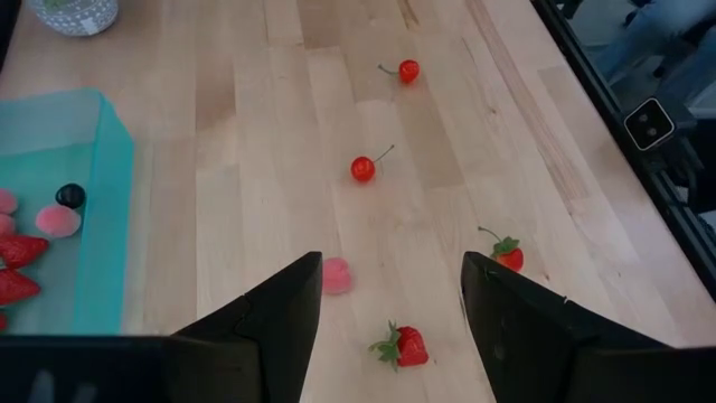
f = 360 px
Operator: If you stood in front of the camera looking at it, would the dark berry be on your left?
Robot: no
Operator: With col = int(2 * x / width), which index would the red strawberry at pixel 24,247 get, column 1 or column 0?
Robot: column 0
Operator: If the image were mirrored left to right before planning, on which side, left or right, would the dark berry appear?
Robot: right
